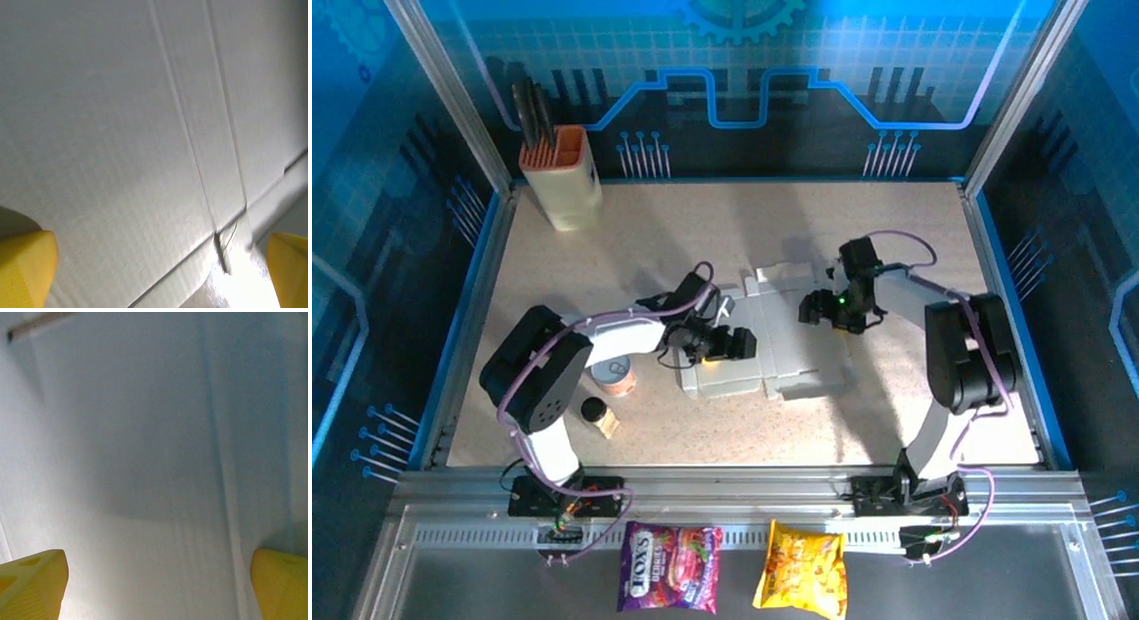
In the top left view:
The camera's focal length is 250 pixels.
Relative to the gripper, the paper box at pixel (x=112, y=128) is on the left.
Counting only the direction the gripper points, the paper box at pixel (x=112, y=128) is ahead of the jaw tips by 2.6 centimeters.
